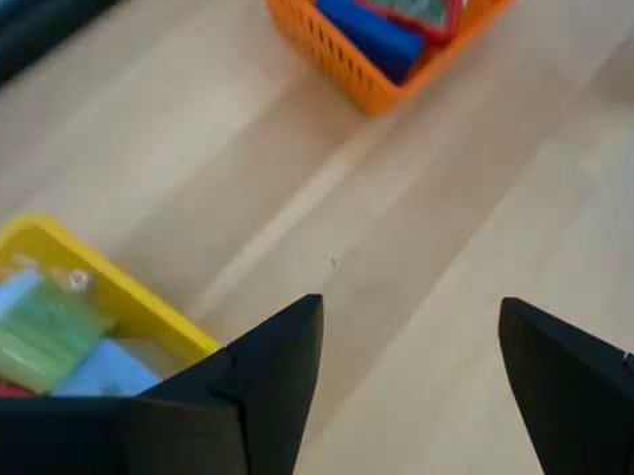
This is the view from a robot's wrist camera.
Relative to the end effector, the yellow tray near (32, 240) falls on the left.
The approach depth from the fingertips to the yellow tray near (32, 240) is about 5.6 centimeters.
